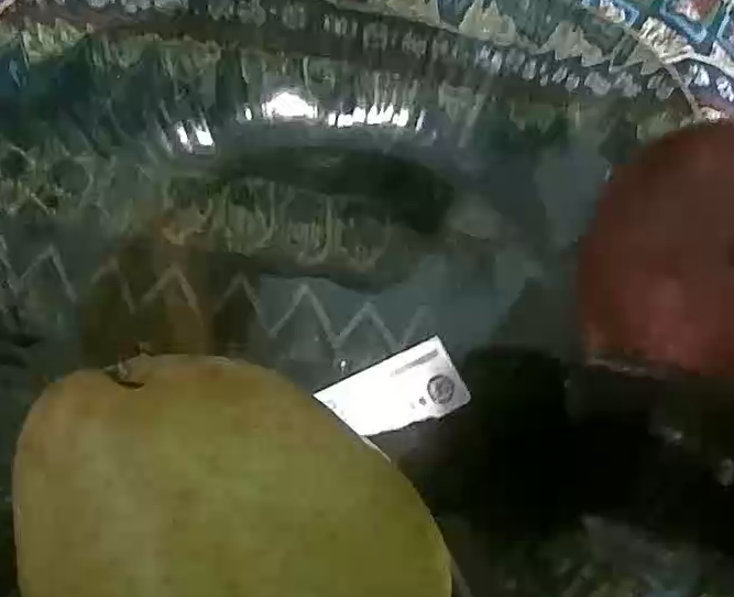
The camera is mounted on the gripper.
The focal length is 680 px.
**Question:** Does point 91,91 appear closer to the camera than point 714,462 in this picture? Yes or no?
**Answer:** no

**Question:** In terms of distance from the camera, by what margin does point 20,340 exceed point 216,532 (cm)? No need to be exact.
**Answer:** 9 cm

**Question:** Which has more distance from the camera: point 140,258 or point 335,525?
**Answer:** point 140,258

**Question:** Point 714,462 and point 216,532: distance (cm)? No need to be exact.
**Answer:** 7 cm

